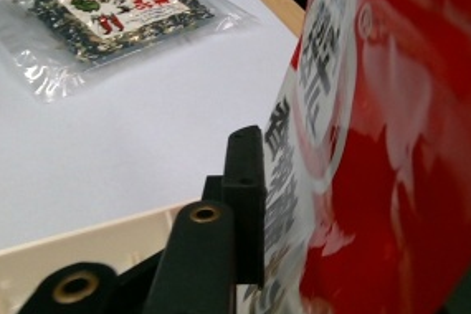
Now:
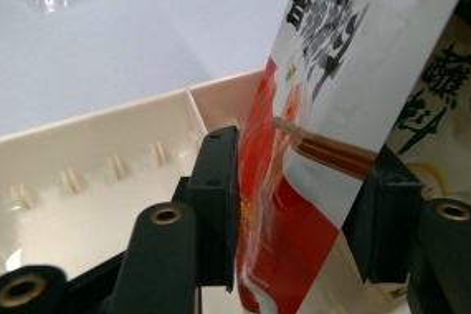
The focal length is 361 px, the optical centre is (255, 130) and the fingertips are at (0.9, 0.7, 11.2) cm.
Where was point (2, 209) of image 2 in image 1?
out of view
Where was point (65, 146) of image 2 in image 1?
[44, 260]
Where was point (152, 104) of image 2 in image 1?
[133, 223]
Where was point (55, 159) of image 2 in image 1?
[33, 272]
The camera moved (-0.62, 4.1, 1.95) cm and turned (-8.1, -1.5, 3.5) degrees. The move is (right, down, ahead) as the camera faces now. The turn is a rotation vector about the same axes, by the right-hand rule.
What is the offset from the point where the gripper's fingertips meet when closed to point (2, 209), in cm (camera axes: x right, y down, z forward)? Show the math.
Same point in image 1: out of view, so can't triangulate
Depth: about 19.1 cm
Right of the camera: about -13.6 cm
Down from the camera: about 4.2 cm
Offset = (right, down, depth) - fingertips = (-13.6, 4.2, 19.1) - (0.9, 0.7, 11.2) = (-14.5, 3.5, 7.9) cm
Is that point where the fingertips would close? no
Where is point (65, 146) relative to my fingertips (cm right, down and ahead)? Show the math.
Same point in image 1: (44, 260)
Lens distortion: small
With the camera's turn undone = (44, 260) rotated by (8.1, 1.5, -3.5) degrees = (71, 215)
Parallax in y = 215 - 146 = 69 px
Pixels from centre = 215 - 130 = 85 px
Depth = (focal length * move down - pixels from centre * move ahead) / parallax = (361 * 4.1 - 85 * 1.95) / 69 = (1480.1 - 165.75) / 69 = 1314.35 / 69 = 19.0 cm
Right of the camera = (x - centre x) * depth / focal length = (65 - 255) * 19.0 / 361 = -10.0 cm
Down from the camera = (y - centre y) * depth / focal length = (146 - 130) * 19.0 / 361 = 0.8 cm
Offset = (right, down, depth) - fingertips = (-10.0, 0.8, 19.0) - (0.9, 0.7, 11.2) = (-10.9, 0.1, 7.8) cm
Is that point where the fingertips would close? no
